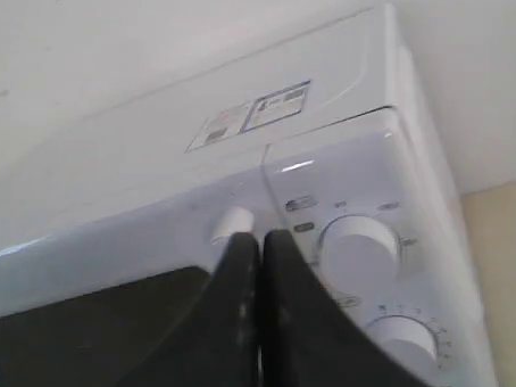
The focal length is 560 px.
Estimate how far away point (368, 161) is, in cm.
31.3
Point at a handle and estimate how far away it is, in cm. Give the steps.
Location: (233, 221)
Endpoints: (211, 232), (252, 215)
Span in pixels = √((252 - 211)² + (232 - 215)²) = 44 px
Actual span ≈ 2.6 cm
Distance = focal length · actual span / span in pixels = 560 · 2.6 / 44 = 33.1 cm
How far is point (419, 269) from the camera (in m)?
0.333
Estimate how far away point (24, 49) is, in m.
0.713
